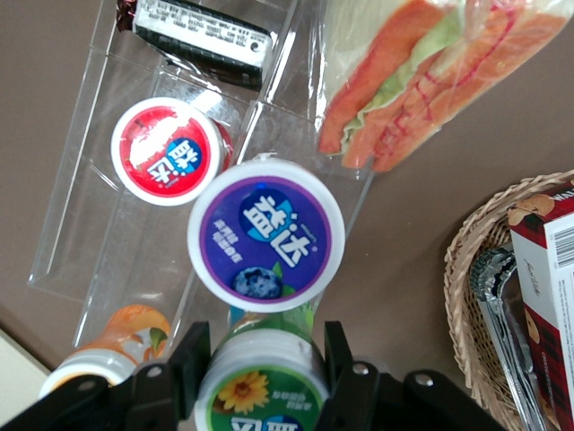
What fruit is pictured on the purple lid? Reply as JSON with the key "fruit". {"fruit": "blueberry"}
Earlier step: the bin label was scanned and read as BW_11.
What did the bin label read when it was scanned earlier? The bin label read BW_11.
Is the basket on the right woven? Yes, it's woven.
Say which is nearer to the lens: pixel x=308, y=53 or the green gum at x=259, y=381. The green gum at x=259, y=381.
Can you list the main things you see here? Round-lidded tubs, clear plastic tray, dark wrapped snack, packaged sandwich-like item, wicker basket, red and white box
